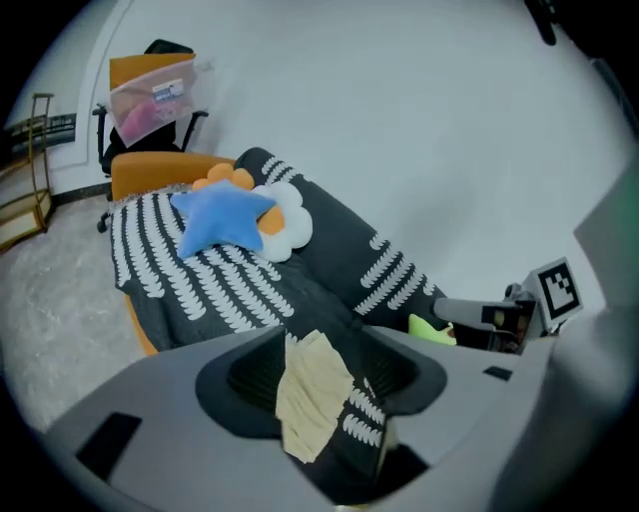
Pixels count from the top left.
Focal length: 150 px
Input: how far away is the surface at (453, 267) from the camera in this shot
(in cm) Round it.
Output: about 46 cm
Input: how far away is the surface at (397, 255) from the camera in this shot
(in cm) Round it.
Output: about 51 cm
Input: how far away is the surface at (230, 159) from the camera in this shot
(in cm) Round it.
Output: about 64 cm
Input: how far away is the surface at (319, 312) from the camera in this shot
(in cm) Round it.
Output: about 48 cm
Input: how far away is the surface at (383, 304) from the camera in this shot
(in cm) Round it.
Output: about 52 cm
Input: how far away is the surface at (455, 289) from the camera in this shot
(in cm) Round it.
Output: about 47 cm
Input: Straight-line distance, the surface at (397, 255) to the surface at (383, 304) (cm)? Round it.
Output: about 19 cm
